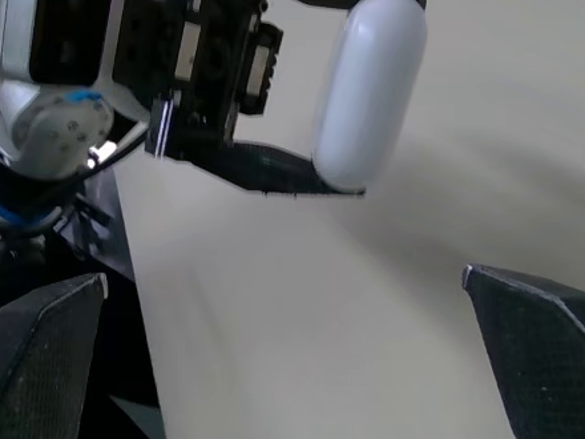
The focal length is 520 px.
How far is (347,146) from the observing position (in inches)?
5.41

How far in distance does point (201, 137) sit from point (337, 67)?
7.7 centimetres

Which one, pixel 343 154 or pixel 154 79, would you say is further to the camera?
pixel 154 79

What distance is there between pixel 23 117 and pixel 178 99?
0.137 meters

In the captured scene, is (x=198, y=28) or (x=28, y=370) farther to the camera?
(x=198, y=28)

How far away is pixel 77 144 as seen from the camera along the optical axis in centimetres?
30.7

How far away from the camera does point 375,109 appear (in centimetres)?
13.4

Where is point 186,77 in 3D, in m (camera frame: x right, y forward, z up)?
(-0.039, 0.188, 0.052)

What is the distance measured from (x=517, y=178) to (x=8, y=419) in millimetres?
278

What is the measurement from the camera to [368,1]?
13.2 centimetres

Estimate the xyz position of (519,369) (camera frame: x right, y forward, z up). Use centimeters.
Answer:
(3.6, 8.7, -2.4)

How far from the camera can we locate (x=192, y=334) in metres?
0.369

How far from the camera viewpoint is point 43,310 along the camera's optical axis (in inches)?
2.86

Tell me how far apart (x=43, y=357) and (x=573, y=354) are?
73 millimetres

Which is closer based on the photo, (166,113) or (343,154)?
(343,154)

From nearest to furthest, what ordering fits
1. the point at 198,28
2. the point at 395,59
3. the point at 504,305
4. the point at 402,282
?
the point at 504,305 → the point at 395,59 → the point at 198,28 → the point at 402,282

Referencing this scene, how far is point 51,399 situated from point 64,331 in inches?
0.45

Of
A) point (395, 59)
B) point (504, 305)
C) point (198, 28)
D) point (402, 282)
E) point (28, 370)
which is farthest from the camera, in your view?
point (402, 282)

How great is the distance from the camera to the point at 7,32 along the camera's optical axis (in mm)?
154

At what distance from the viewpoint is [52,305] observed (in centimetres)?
7.6

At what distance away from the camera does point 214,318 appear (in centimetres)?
36.4

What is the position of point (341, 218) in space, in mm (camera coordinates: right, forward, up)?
(31, 350, 0)

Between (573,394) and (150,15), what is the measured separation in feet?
0.567
